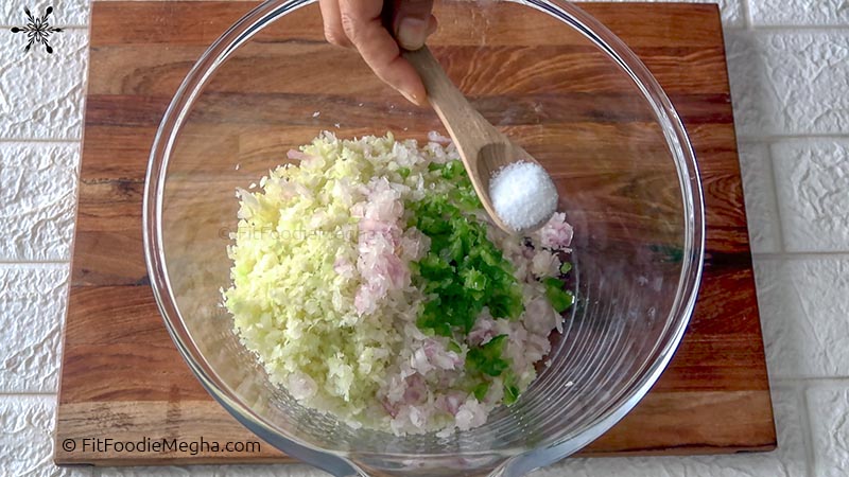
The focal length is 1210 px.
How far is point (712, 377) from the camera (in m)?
0.55
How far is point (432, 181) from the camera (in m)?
0.54
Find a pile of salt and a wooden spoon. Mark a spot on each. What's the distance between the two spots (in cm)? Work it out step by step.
Pile of salt: pixel (523, 195), depth ≈ 50.1 cm
Wooden spoon: pixel (470, 133), depth ≈ 51.4 cm
Offset across the image ≈ 3.5 cm
Depth offset = 51.4 - 50.1 = 1.3 cm
Total distance = sqrt(offset across the image^2 + depth offset^2) = sqrt(3.5^2 + 1.3^2) = 3.7 cm
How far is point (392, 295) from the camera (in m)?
0.50
